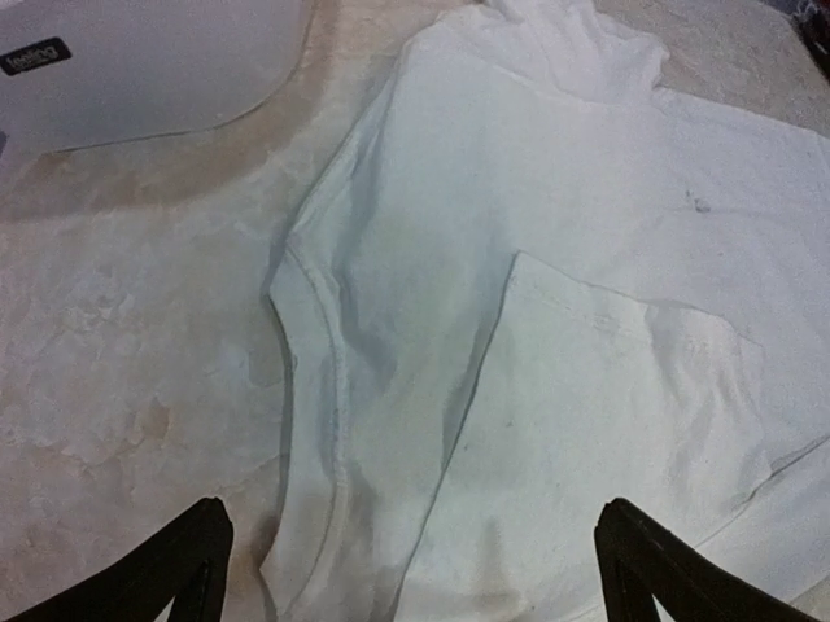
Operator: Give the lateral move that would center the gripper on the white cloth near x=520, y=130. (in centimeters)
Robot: right: 6.5 cm
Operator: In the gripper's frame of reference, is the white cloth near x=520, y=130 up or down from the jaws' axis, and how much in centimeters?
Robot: up: 7.8 cm
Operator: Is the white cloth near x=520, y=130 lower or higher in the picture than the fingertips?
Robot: higher
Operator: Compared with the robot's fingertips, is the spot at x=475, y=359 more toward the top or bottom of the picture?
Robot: top
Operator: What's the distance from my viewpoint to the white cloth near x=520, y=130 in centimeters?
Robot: 25.0 cm
